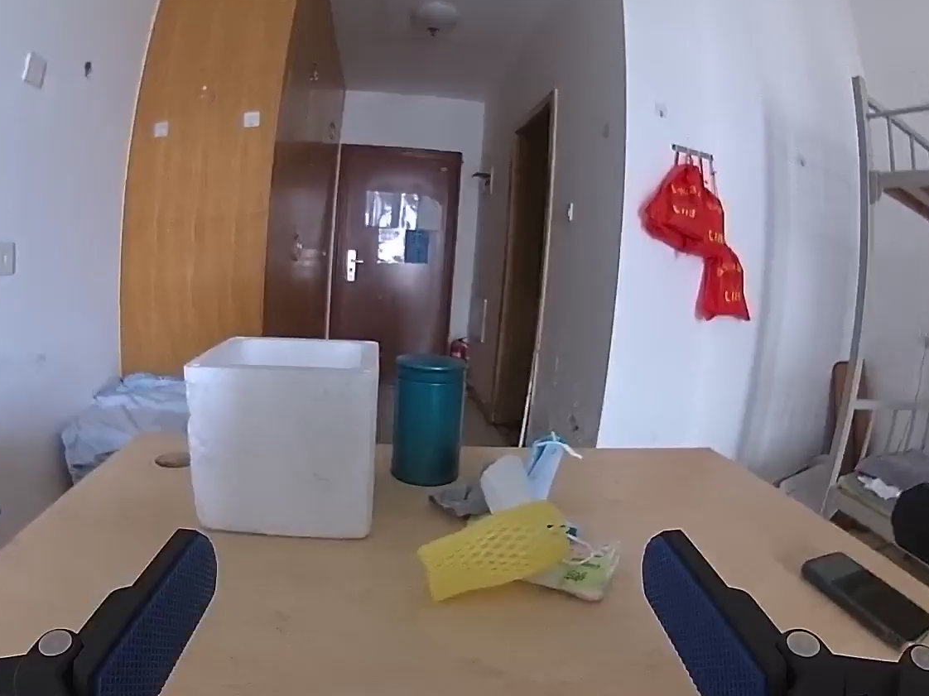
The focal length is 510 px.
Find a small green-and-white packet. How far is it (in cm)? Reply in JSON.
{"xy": [584, 570], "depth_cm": 39.6}
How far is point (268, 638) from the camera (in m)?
0.31
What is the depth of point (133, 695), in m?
0.06
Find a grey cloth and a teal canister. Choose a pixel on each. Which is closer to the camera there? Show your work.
Grey cloth: pixel (457, 499), depth ≈ 52.9 cm
Teal canister: pixel (429, 419), depth ≈ 58.6 cm
Depths: 52.9 < 58.6
Closer: grey cloth
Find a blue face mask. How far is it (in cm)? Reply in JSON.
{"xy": [546, 462], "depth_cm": 50.5}
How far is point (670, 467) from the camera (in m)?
0.70
